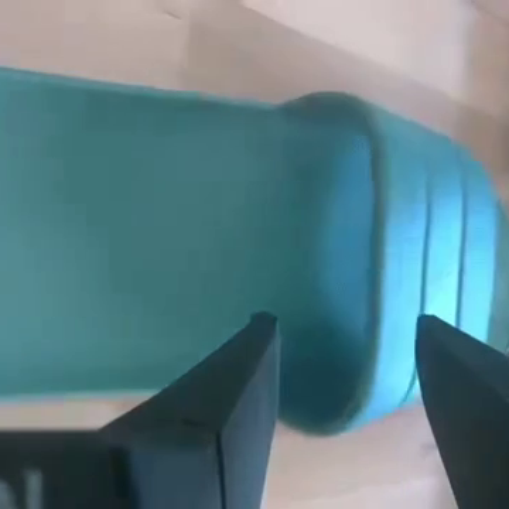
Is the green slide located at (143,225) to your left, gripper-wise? Yes
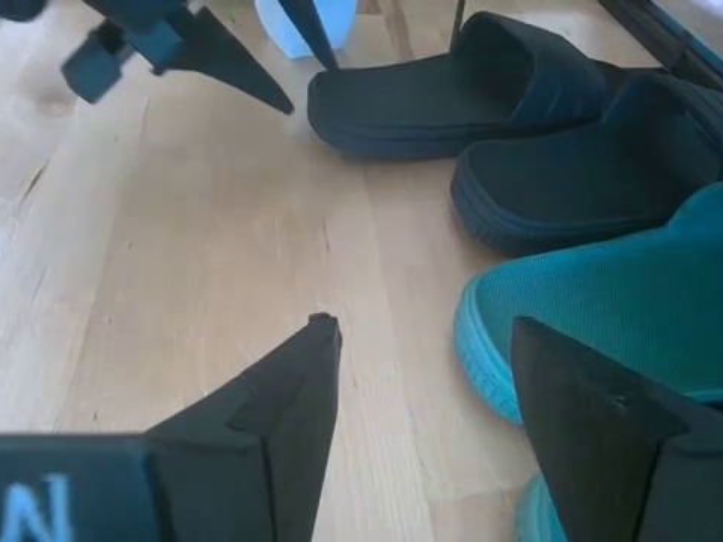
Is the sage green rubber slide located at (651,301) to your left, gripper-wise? No
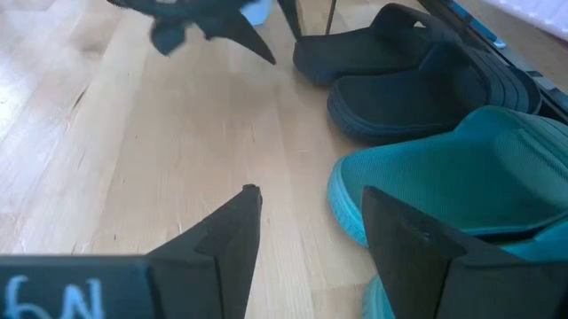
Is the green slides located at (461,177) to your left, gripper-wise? No
